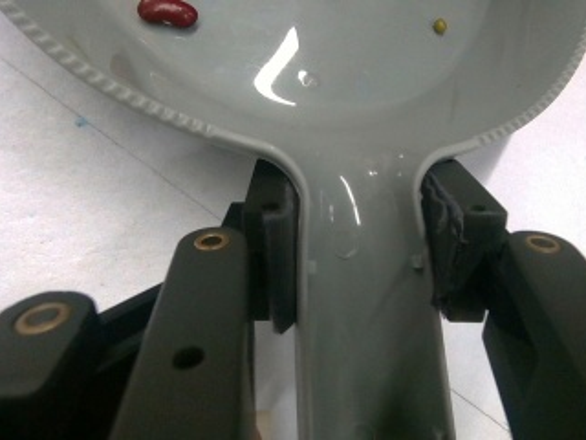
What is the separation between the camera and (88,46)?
8.9 centimetres

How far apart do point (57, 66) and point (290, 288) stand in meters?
0.088

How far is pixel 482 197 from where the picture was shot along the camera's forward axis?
0.251ft

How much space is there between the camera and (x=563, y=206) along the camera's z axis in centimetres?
13.4

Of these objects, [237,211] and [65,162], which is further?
[65,162]

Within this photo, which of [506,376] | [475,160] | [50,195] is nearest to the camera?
[506,376]

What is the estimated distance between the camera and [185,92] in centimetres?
10.2

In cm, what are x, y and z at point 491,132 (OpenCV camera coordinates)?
(4.9, -2.1, 9.4)

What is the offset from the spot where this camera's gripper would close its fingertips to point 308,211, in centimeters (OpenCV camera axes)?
(-1.1, 0.3, -1.9)

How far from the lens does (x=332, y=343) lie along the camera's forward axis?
82 millimetres

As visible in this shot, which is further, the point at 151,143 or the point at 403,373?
the point at 151,143

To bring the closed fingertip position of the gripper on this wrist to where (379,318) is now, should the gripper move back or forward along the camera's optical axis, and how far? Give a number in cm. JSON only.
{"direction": "back", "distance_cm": 2.5}

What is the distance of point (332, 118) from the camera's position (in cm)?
11.0

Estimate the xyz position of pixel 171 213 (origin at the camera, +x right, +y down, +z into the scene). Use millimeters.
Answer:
(-33, -2, 111)

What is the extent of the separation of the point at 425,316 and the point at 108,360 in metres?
0.059

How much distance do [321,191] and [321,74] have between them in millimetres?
41

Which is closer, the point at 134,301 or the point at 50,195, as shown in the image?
the point at 134,301

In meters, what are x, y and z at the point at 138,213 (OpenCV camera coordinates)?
(-0.041, -0.002, 0.109)

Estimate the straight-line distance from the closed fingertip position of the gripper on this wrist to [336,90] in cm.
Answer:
3.3

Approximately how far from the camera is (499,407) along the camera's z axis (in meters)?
0.118

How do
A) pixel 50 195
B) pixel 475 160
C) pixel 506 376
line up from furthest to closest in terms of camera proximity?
pixel 475 160 > pixel 50 195 > pixel 506 376

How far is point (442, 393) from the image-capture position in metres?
0.074

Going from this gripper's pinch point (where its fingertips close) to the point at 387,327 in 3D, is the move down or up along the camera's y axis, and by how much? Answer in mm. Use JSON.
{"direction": "down", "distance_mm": 27}

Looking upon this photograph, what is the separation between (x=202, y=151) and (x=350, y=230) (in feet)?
0.168

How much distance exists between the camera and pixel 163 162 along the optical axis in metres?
0.112

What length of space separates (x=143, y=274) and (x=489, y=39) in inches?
4.95

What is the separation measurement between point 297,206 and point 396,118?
4.8 centimetres
